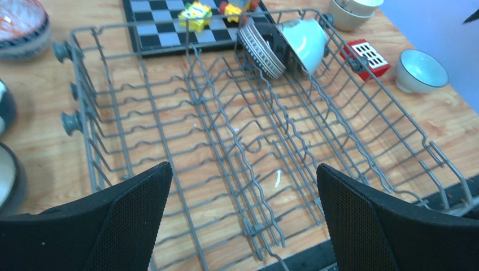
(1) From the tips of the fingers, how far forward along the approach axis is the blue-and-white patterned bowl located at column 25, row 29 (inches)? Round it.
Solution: 10
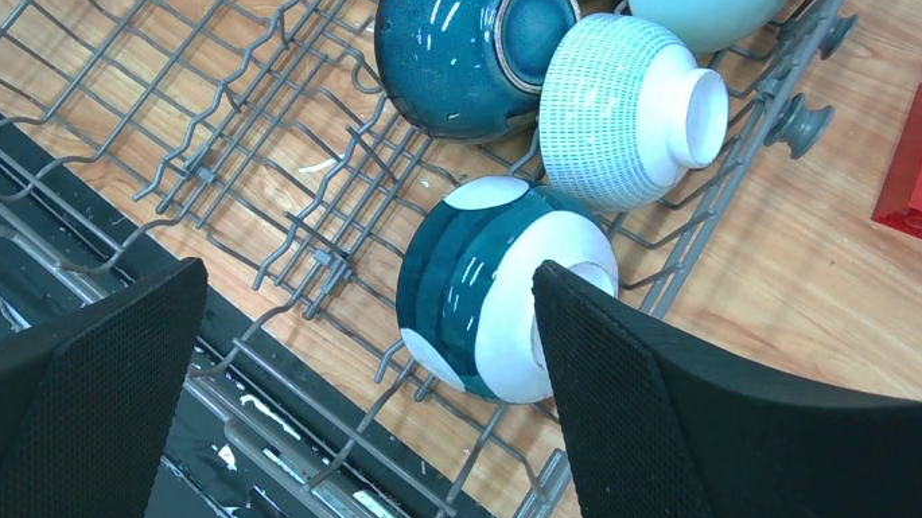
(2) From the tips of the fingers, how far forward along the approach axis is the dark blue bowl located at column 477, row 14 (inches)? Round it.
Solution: 7
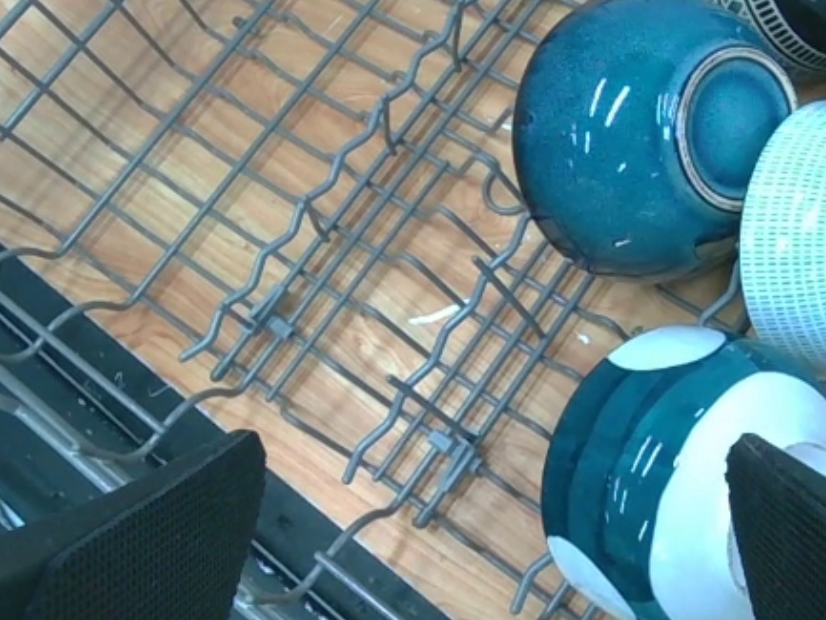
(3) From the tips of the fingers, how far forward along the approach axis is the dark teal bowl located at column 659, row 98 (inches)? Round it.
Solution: 7
